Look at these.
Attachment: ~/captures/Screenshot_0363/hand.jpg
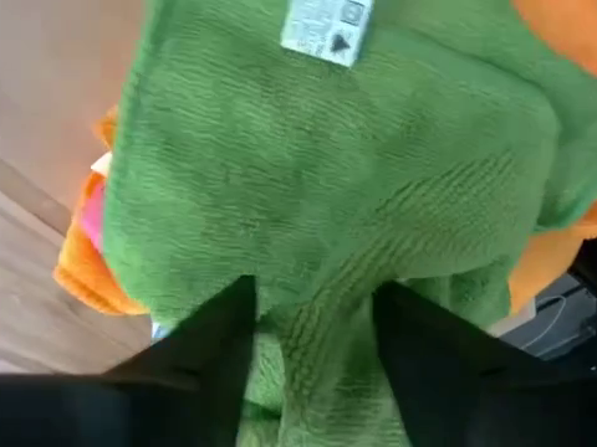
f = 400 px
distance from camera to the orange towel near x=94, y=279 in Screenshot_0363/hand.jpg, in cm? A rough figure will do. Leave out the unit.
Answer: 16
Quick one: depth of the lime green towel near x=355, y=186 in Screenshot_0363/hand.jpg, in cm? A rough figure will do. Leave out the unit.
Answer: 12
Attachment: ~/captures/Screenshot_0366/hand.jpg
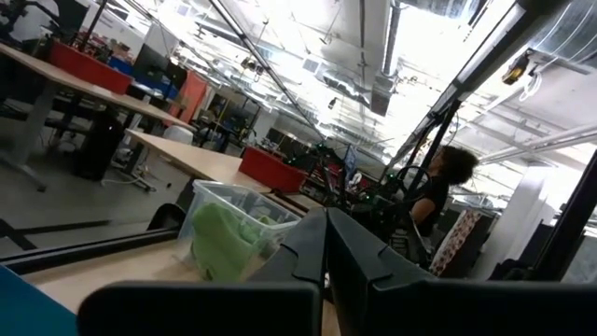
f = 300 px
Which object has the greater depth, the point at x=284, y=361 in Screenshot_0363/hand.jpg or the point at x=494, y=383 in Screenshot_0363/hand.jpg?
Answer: point at x=284, y=361 in Screenshot_0363/hand.jpg
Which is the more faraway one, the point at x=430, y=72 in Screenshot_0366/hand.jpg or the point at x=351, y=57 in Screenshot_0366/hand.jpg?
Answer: point at x=351, y=57 in Screenshot_0366/hand.jpg
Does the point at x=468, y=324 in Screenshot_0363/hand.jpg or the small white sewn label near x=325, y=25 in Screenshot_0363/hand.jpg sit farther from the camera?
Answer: small white sewn label near x=325, y=25 in Screenshot_0363/hand.jpg
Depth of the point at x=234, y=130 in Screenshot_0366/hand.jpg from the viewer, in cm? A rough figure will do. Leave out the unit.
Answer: 552
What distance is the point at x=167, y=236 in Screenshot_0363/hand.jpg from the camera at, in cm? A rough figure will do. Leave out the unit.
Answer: 11
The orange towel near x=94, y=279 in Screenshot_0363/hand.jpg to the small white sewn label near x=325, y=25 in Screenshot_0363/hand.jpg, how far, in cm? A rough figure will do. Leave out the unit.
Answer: 13
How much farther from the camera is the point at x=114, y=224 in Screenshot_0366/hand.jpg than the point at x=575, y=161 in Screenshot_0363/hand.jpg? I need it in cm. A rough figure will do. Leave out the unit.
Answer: 233
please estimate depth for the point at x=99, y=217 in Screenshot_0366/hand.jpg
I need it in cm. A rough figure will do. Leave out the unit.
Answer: 247
